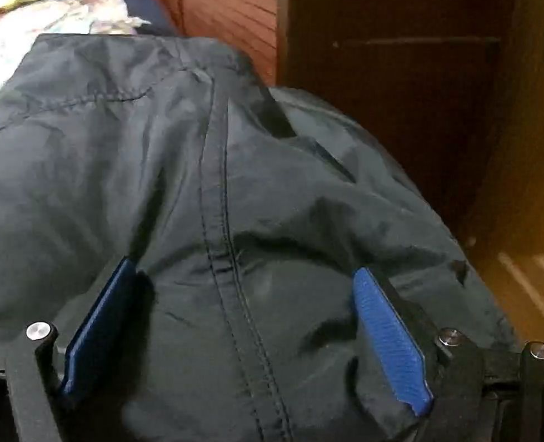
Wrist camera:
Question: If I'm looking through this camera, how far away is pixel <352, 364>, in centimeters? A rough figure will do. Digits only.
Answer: 9

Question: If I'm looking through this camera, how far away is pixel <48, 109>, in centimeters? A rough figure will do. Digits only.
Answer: 15

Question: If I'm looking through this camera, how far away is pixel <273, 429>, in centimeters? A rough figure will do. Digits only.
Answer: 8

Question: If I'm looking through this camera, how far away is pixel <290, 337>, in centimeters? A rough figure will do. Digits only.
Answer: 10

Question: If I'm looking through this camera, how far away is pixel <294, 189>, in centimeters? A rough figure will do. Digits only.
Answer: 12

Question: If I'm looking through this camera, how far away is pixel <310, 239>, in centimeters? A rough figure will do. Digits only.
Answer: 12

